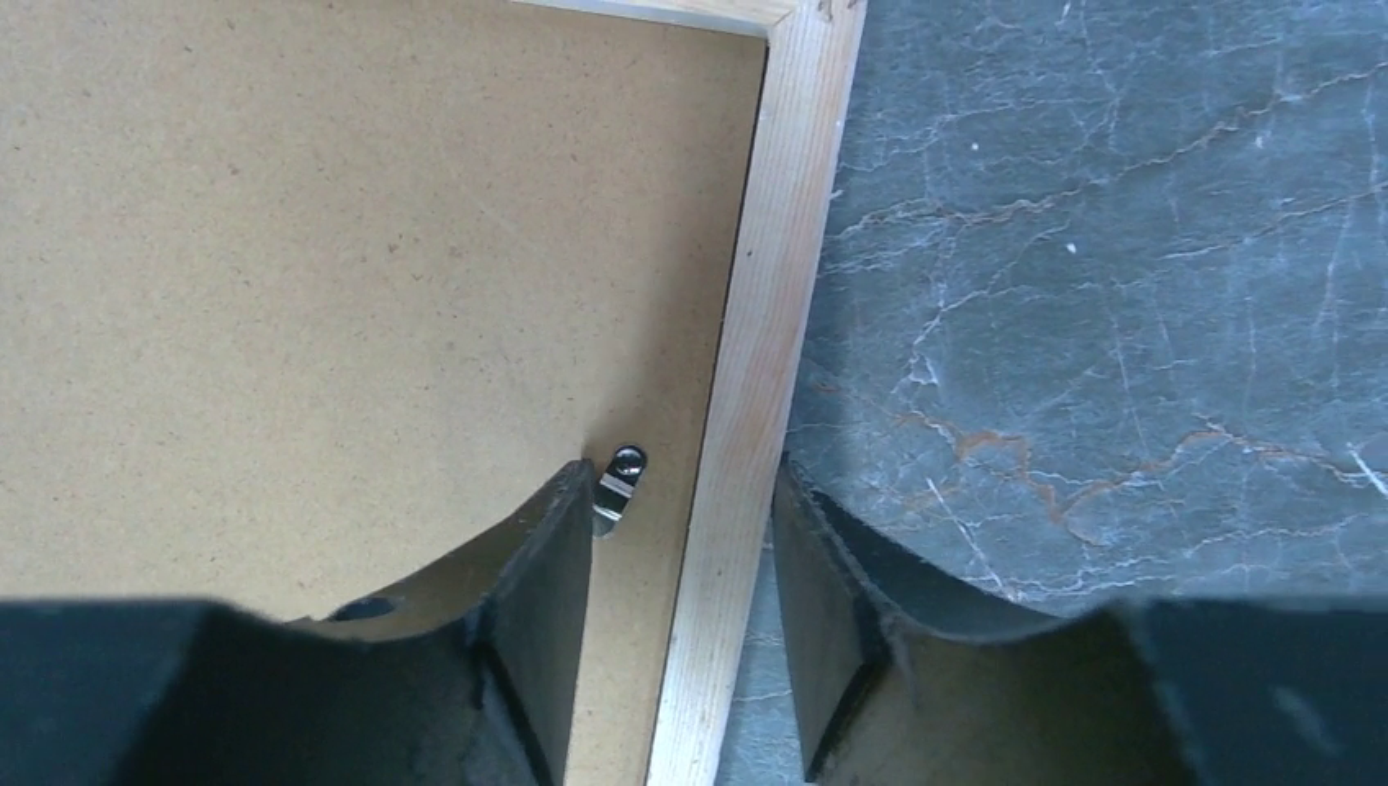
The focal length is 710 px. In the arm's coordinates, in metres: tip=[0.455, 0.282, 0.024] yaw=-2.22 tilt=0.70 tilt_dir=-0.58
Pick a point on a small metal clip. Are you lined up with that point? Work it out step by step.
Small metal clip: at (624, 470)
Going straight down, the gripper lands at: (684, 466)
Gap right in the picture: about -0.014 m
Gap up in the picture: about 0.000 m
Picture right, in the arm's axes = (cos(yaw), sin(yaw)) = (cos(-2.22), sin(-2.22)) = (-0.605, -0.797)
Picture up, in the arm's axes = (-sin(yaw), cos(yaw)) = (0.797, -0.605)
Move = gap right * picture right + gap up * picture up = -0.014 * (-0.605, -0.797) + 0.000 * (0.797, -0.605) = (0.008, 0.011) m
Goal = tip + move = (0.455, 0.282) + (0.008, 0.011) = (0.463, 0.293) m
Length of the move = sqrt(0.008^2 + 0.011^2) = 0.014 m
Lined up (within 0.02 m)? 0.014 < 0.02, so yes
